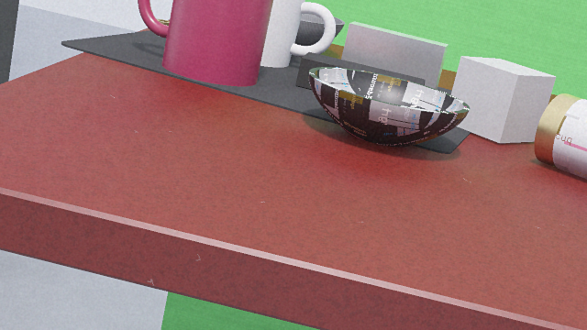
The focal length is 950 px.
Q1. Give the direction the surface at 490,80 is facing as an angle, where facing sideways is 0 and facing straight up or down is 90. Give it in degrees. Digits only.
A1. 0

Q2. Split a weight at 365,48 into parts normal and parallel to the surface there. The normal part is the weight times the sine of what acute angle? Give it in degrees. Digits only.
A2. 0

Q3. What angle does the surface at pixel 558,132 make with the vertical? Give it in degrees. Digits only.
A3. 6

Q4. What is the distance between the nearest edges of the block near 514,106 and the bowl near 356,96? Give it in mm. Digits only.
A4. 58

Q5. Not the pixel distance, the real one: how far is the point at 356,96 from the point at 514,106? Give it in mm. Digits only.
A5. 173

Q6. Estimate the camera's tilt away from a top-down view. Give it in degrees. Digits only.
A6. 75

